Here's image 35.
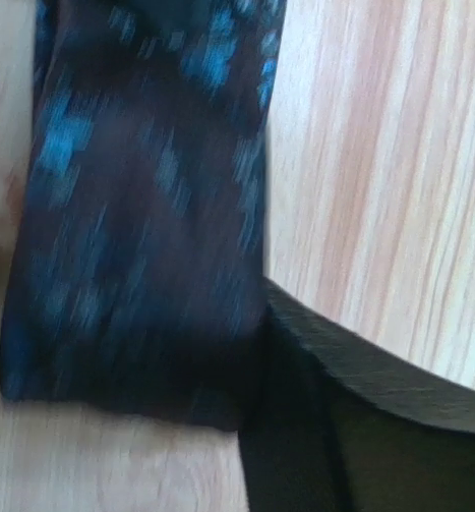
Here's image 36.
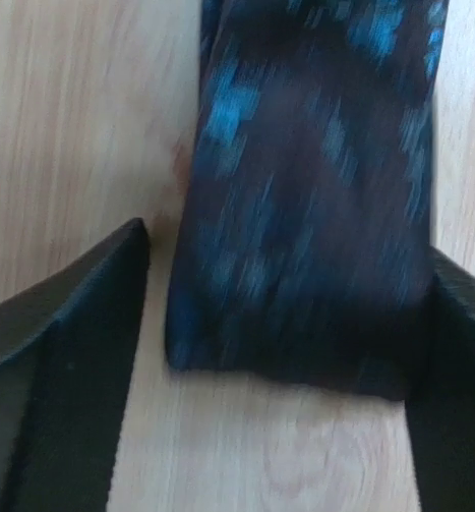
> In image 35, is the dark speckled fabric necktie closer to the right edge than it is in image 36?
no
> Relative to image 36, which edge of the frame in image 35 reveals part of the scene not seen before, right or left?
right
